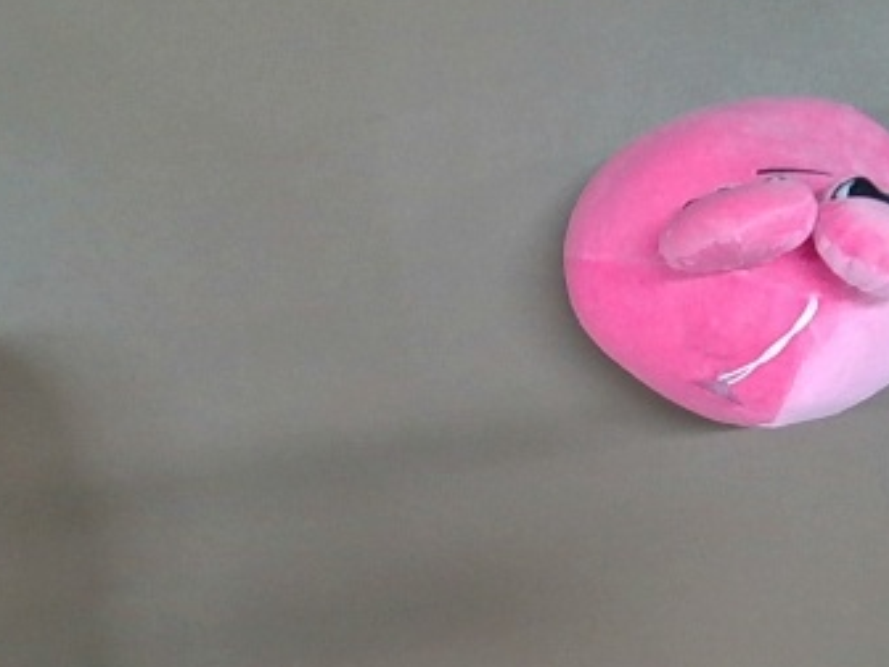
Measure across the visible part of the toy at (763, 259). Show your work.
Actual size ~ 16.3 cm
Endpoints: (642, 138), (887, 383)
Apparent size = sqrt((887 - 642)**2 + (383 - 138)**2) = 346 px
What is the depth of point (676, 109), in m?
0.561
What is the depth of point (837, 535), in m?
0.603
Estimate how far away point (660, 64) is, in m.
0.557
